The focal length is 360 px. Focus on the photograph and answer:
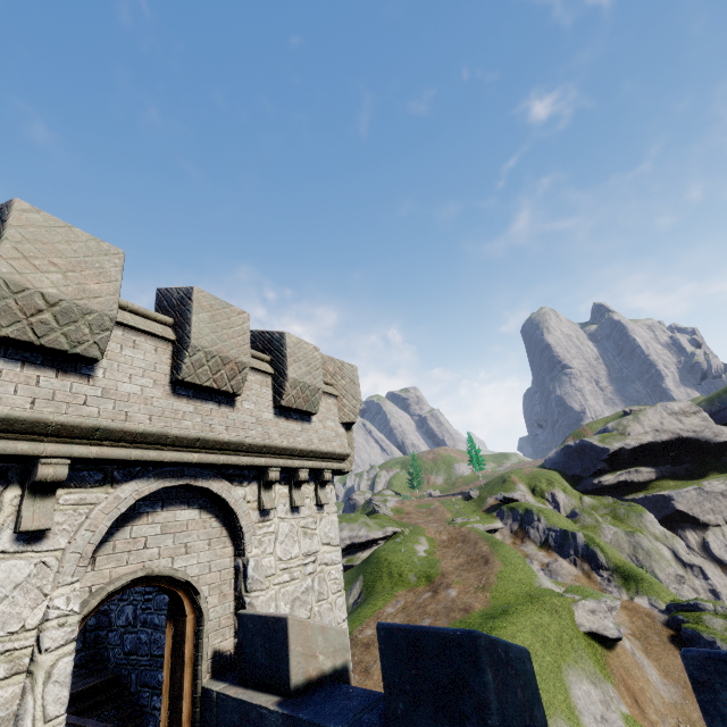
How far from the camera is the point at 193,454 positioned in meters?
6.33

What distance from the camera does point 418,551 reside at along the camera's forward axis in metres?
44.6

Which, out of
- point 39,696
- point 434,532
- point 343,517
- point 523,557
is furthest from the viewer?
point 343,517

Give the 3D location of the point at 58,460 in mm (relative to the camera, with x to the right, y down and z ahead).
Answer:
(-3930, 1251, 4684)

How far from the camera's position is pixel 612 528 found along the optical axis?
4934 cm

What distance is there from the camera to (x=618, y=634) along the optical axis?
1033 inches

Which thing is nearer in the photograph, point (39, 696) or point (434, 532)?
point (39, 696)

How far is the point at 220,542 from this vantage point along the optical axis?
705cm

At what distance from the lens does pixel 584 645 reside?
26.1 meters

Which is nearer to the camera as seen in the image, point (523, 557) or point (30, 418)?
point (30, 418)

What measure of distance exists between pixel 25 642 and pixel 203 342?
173 inches

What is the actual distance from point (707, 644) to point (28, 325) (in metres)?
43.0

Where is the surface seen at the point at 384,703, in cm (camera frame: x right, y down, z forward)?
(26, 428, 458)

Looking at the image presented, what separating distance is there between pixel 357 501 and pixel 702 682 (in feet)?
259

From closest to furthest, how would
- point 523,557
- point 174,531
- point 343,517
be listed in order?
1. point 174,531
2. point 523,557
3. point 343,517

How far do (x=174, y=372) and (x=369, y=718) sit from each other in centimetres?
560

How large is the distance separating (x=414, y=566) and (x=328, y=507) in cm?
3677

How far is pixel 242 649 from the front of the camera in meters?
5.86

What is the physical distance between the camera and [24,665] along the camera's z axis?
4.16m

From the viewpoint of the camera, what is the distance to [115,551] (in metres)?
5.61

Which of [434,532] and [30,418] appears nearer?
[30,418]

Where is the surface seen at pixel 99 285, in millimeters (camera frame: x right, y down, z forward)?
(-3758, -1107, 5172)

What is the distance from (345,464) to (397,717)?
6471mm
